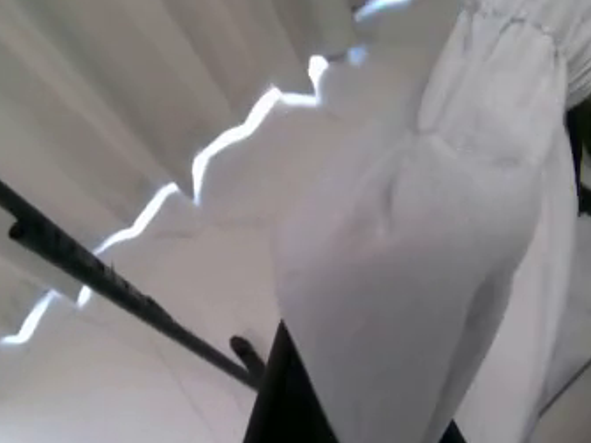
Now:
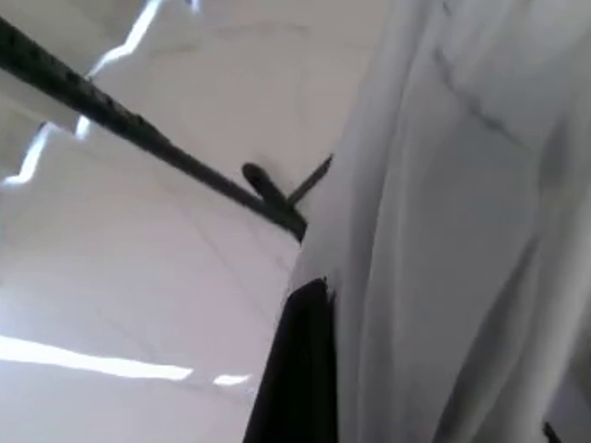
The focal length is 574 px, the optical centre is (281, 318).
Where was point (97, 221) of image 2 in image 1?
[87, 383]
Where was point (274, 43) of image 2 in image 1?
[263, 235]
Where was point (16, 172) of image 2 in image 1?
[15, 332]
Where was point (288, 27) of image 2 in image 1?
[276, 222]
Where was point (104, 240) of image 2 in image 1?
[92, 401]
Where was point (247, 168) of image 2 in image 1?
[235, 341]
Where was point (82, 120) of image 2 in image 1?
[84, 290]
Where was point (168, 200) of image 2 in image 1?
[157, 366]
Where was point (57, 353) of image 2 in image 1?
out of view
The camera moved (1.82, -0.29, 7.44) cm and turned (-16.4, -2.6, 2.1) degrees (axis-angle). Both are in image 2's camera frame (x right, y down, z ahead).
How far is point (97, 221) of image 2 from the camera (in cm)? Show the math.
Match in image 1: (87, 383)
Lens distortion: small
Without the rotation = (87, 383) rotated by (16.4, 2.6, -2.1) degrees = (114, 224)
Disparity in x = 114 - 97 = 17 px
Pixels from centre = 114 - 281 = -167 px
Depth = (focal length · move right - pixels from centre · move ahead) / disparity = (574 · 1.82 - (-167) · 7.44) / 17 = (1044.68 - (-1242.48)) / 17 = 2287.16 / 17 = 134.5 cm
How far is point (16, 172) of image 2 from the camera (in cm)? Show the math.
Match in image 1: (15, 332)
Lens distortion: small
Without the rotation = (15, 332) rotated by (16.4, 2.6, -2.1) degrees = (36, 175)
Disparity in x = 36 - 16 = 20 px
Pixels from centre = 36 - 281 = -245 px
Depth = (focal length · move right - pixels from centre · move ahead) / disparity = (574 · 1.82 - (-245) · 7.44) / 20 = (1044.68 - (-1822.8)) / 20 = 2867.48 / 20 = 143.4 cm
